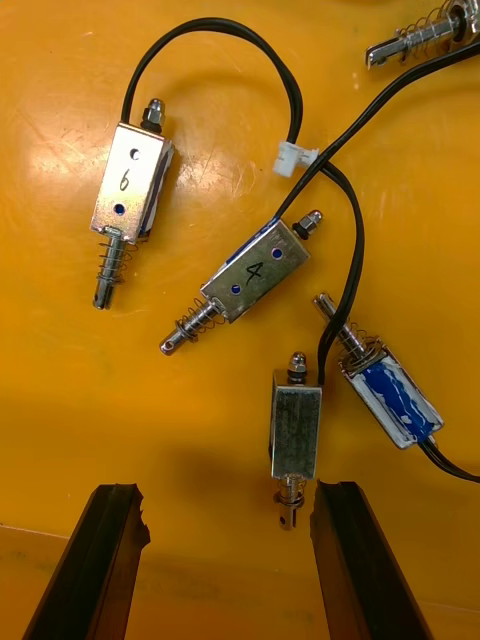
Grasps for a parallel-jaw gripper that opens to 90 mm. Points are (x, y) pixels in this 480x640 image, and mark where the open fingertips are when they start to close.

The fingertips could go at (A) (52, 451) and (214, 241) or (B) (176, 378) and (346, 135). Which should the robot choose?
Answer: B

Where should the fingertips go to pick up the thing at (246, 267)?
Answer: [[204, 221], [312, 304]]

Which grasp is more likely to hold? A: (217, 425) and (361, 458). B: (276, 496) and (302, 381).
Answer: A

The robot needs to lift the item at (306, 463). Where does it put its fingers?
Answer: [[238, 437], [347, 441]]

